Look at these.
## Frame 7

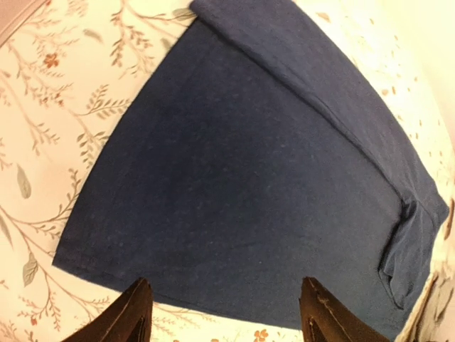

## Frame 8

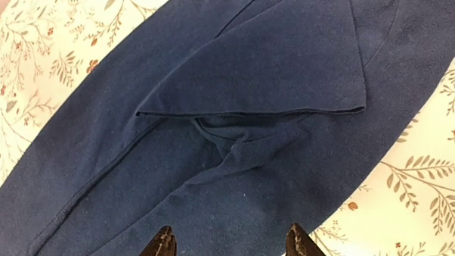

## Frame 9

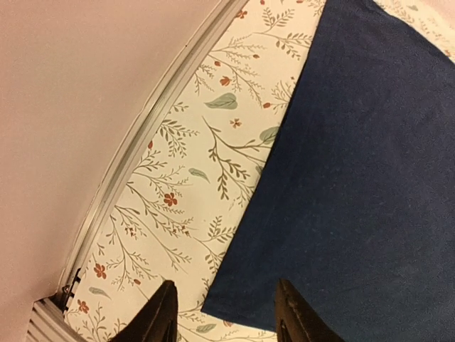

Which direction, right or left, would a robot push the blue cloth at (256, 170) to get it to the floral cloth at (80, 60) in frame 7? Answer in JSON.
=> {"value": "left"}
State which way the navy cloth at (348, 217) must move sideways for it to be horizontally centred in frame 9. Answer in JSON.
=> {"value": "left"}
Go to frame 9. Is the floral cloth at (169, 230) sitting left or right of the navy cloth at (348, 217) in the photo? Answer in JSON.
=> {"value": "left"}
